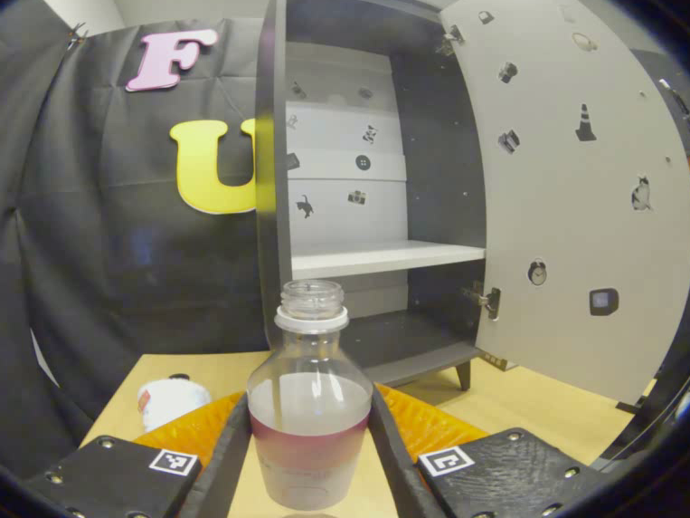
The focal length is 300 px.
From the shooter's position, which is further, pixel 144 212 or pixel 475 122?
pixel 144 212

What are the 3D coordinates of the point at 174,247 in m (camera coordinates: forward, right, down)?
(0.677, -0.454, -0.031)

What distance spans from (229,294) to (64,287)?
1.678ft

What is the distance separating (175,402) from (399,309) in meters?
0.590

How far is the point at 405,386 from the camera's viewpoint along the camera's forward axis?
60.3cm

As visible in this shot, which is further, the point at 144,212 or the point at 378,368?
the point at 144,212

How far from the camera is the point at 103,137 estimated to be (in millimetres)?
541

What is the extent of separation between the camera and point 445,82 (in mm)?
491

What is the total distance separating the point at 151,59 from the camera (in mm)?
565

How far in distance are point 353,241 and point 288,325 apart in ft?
1.898

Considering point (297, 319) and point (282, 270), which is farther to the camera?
point (282, 270)

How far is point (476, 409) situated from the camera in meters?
0.477

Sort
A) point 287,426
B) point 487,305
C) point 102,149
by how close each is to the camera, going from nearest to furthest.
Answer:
point 287,426 → point 487,305 → point 102,149

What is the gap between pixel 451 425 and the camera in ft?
0.332

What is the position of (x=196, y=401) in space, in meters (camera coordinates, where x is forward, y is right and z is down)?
(0.377, -0.234, 0.273)

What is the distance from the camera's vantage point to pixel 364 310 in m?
0.718

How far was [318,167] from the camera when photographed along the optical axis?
63.3 centimetres

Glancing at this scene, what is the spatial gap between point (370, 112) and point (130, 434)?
98.8 centimetres

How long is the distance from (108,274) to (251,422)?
76.7 centimetres

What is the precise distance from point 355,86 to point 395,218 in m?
0.419

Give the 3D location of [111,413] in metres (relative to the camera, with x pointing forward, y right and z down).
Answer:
(0.362, -0.459, 0.376)

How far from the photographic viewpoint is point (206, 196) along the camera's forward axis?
690 mm

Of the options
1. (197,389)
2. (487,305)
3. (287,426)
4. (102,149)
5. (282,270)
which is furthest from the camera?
(102,149)
